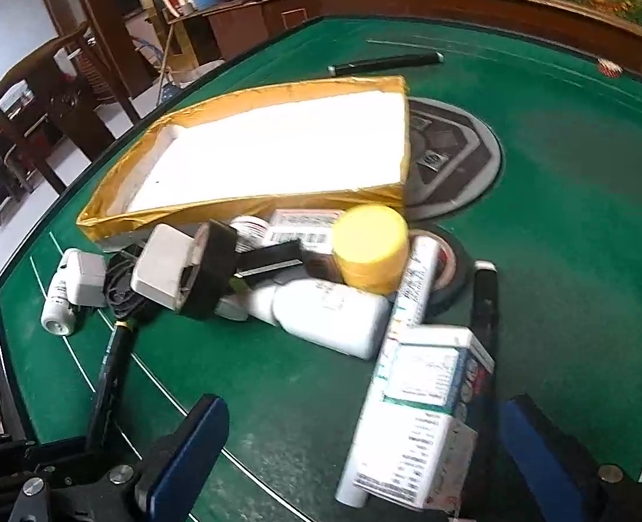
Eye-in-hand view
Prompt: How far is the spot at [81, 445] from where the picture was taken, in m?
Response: That's 0.178 meters.

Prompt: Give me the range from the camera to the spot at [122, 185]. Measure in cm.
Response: Around 33.6 centimeters.

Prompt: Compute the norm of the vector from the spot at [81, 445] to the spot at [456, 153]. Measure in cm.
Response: roughly 36.2 centimeters

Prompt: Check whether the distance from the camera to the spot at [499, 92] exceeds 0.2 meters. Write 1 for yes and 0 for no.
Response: 1

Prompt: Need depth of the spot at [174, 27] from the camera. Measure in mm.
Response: The spot at [174, 27] sits about 1724 millimeters away.

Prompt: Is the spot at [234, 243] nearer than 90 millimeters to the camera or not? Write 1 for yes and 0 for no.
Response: 0

